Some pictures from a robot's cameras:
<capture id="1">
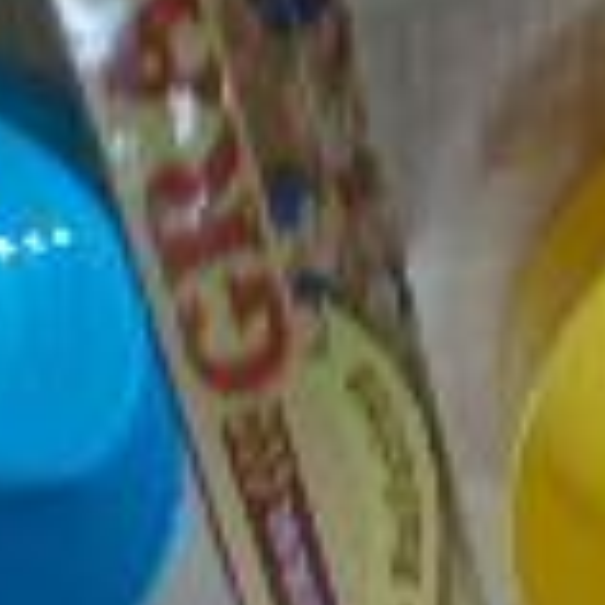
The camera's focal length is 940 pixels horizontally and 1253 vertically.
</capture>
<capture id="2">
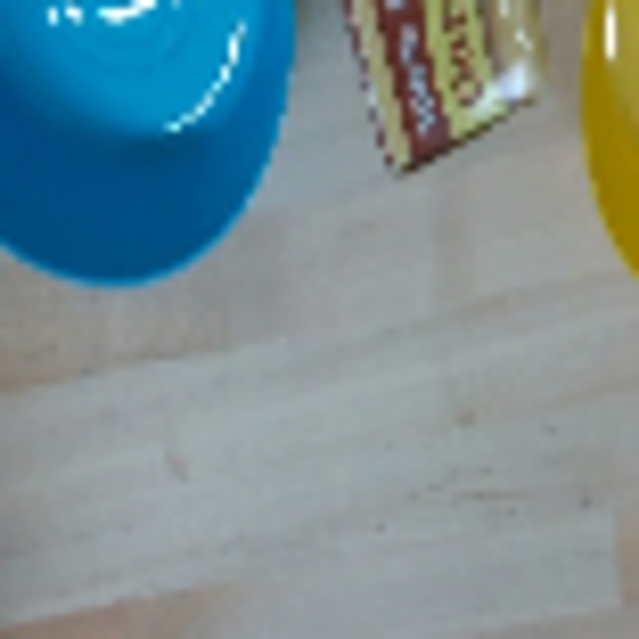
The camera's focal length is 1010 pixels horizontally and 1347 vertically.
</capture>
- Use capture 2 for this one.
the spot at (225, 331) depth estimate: 33.1 cm
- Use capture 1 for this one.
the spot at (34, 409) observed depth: 24.7 cm
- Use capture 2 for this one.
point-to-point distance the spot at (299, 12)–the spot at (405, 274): 6.8 cm
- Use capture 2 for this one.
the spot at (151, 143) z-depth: 30.9 cm
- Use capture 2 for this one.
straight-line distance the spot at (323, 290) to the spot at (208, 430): 5.4 cm
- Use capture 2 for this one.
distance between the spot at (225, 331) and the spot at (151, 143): 5.1 cm
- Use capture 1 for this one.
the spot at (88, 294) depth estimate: 23.9 cm
